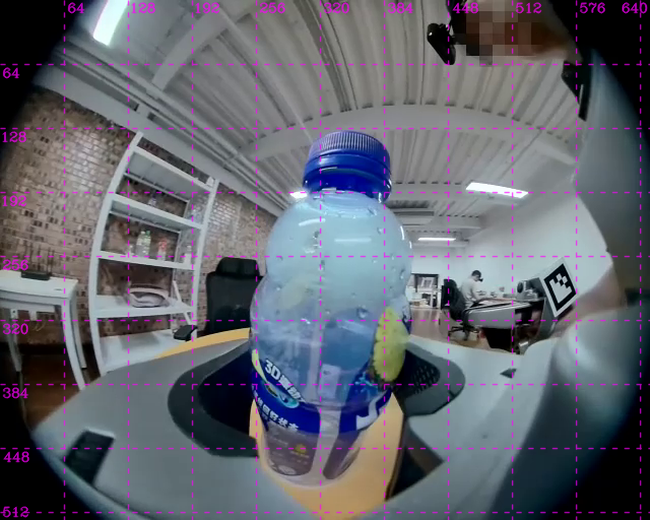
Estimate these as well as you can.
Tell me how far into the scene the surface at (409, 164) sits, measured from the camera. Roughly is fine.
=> 2.1 meters
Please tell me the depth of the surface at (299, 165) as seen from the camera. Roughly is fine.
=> 2.5 meters
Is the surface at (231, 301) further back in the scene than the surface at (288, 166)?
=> no
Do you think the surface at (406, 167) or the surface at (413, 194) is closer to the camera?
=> the surface at (406, 167)
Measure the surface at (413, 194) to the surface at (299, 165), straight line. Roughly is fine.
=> 2.2 meters
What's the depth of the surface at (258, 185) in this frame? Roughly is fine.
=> 2.4 meters
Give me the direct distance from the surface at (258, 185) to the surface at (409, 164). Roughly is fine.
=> 2.6 meters
